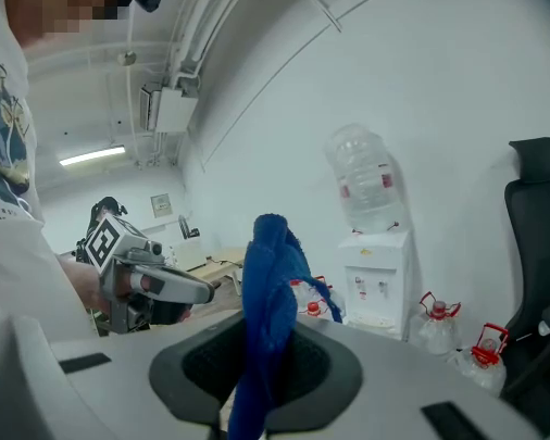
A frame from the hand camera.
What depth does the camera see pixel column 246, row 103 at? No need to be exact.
Estimated at 1.5 m.

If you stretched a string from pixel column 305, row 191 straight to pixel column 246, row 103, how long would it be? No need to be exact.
Roughly 1.1 m.

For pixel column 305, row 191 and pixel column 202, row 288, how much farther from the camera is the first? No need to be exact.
1.0 m.

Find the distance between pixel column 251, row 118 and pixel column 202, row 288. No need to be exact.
Best guess: 1.7 m.

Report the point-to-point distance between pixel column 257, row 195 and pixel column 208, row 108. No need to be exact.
roughly 1.7 m

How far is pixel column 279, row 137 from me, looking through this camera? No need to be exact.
Looks like 1.3 m.

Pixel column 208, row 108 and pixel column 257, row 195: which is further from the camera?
I'd go with pixel column 208, row 108.

